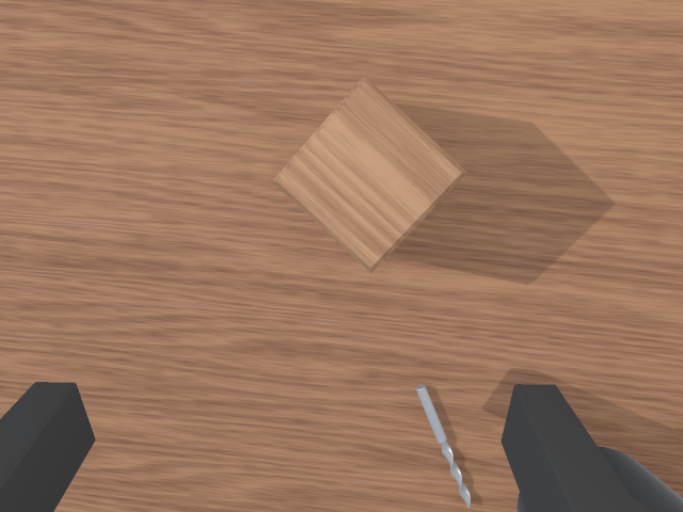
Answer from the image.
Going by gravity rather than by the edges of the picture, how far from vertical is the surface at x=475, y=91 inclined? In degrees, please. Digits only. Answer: 90
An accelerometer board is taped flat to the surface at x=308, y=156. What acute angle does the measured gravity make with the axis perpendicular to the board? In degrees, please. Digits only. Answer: 1
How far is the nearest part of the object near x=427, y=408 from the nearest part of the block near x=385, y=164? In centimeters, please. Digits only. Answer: 5.8
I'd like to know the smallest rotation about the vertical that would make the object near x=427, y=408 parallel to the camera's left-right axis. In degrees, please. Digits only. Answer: 67
